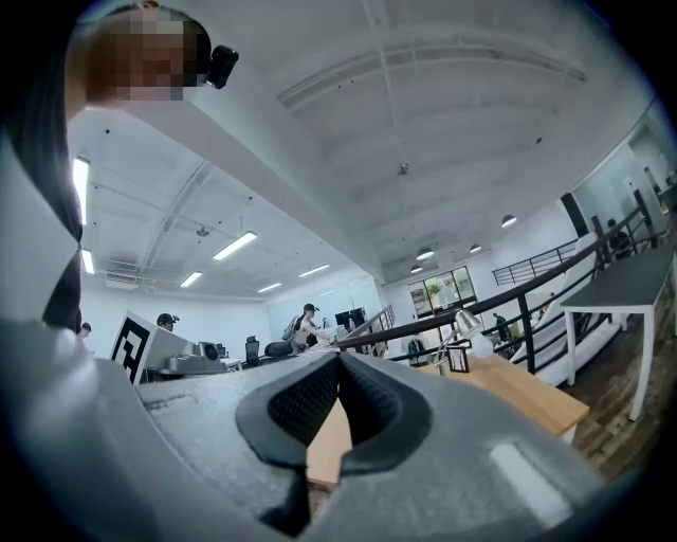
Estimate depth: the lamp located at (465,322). It's 1.1 feet away.
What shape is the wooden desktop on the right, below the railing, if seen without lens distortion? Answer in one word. Rectangular
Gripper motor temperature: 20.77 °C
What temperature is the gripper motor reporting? The gripper motor is reporting 20.77 °C.
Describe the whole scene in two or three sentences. A wide fisheye view looks past a gripper into a bright indoor workspace with white walls and a high white ceiling. Several people are around the room, including one close to the camera at the upper left whose face is pixelated. Desks, a dark railing and hanging lights can be seen further away.
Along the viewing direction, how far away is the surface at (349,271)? 20.8 feet.
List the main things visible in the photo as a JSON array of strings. ["gripper", "people", "wooden desk", "dark-topped table", "desk lamp", "railing", "ceiling lights", "office chair", "black-and-white marker", "window"]
